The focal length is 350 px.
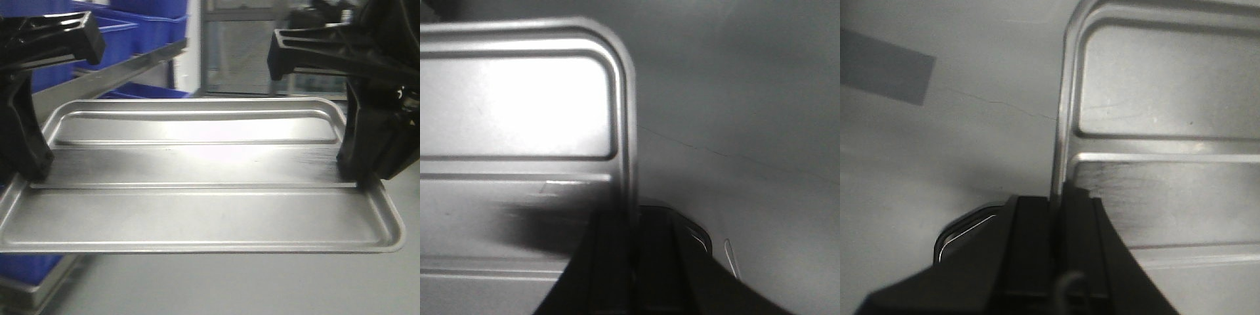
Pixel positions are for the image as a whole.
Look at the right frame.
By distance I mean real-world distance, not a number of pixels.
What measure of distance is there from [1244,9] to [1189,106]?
4.3 centimetres

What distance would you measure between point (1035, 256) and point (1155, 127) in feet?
0.298

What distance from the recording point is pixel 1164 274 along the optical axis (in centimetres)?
17.3

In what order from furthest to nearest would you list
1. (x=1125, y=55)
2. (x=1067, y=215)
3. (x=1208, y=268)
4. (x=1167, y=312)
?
1. (x=1208, y=268)
2. (x=1125, y=55)
3. (x=1067, y=215)
4. (x=1167, y=312)

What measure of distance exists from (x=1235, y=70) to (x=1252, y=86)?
0.44 inches

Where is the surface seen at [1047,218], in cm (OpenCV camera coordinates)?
(-0.1, 1.8, 10.6)

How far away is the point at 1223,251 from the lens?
17.8cm

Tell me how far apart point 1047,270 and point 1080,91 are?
8.1 cm

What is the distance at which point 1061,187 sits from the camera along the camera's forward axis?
12.0 cm

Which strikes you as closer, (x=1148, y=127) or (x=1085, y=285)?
(x=1085, y=285)

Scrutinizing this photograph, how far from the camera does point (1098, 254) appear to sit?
87mm

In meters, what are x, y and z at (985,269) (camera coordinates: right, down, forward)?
(-0.013, 0.023, 0.074)

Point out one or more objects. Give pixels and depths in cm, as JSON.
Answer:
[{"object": "tray", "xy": [1170, 83], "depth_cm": 15.1}]

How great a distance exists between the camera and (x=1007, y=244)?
88 mm

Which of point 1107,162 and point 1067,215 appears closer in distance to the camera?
point 1067,215

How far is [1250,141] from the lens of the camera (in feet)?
0.540

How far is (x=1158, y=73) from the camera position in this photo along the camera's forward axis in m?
0.148

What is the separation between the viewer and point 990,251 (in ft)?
0.271
